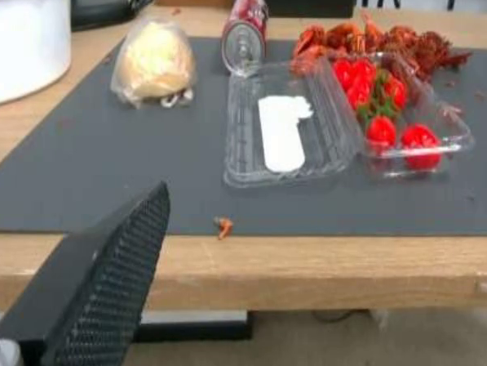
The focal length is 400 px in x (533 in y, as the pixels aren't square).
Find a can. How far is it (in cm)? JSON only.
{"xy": [247, 22], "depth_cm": 48.0}
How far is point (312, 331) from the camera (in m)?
1.22
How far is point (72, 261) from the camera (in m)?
0.08
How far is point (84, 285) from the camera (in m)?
0.08
